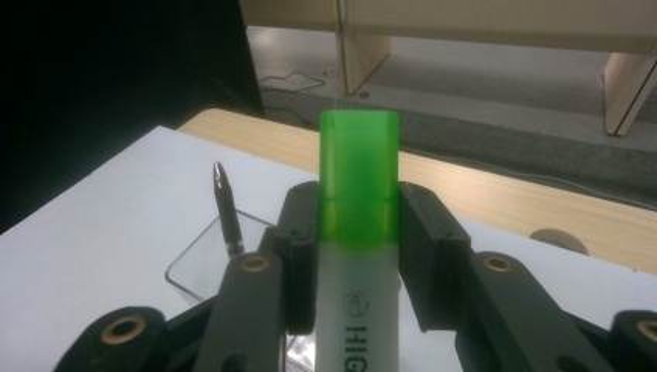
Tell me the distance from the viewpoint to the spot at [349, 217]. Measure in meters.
about 0.082 metres
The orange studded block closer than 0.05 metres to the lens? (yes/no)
orange studded block not visible
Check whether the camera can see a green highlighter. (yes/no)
yes
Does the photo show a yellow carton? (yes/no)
no
